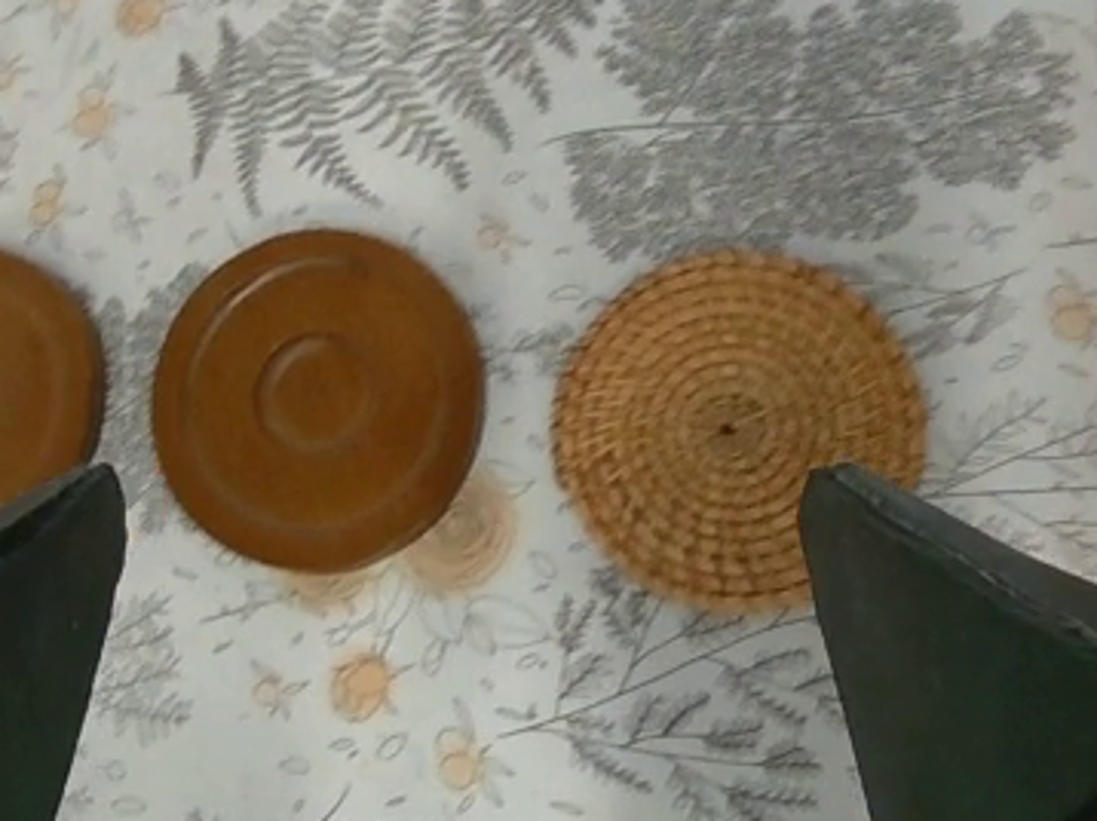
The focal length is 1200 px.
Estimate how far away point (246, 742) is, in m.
0.366
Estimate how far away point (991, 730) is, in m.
0.098
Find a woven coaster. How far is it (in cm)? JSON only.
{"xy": [740, 369], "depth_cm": 35.7}
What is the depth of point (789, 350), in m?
0.355
